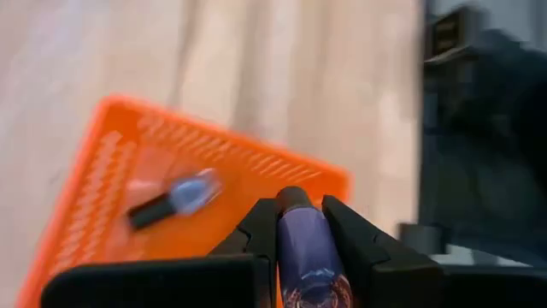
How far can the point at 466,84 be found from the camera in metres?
0.252

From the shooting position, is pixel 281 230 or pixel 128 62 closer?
pixel 281 230

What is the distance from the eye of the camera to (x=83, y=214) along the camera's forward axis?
15.0 centimetres

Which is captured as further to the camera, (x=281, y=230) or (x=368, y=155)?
(x=368, y=155)

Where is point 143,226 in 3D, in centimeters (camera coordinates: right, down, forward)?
(-8.6, 4.5, 17.8)

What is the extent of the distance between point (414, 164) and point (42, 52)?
31.4cm

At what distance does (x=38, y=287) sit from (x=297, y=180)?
0.514 feet

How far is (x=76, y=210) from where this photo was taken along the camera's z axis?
142mm

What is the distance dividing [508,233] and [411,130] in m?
0.396

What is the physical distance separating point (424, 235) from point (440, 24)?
0.668ft

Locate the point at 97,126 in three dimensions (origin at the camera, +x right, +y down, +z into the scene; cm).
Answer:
(-9.0, -1.6, 13.9)

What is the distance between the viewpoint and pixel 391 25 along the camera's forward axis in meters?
0.279

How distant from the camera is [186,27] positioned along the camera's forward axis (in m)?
0.215

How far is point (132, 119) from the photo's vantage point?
0.158 m

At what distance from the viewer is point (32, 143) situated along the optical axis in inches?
6.93

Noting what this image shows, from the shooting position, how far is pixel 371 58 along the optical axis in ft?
0.875

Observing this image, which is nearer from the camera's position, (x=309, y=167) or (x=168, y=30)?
(x=309, y=167)
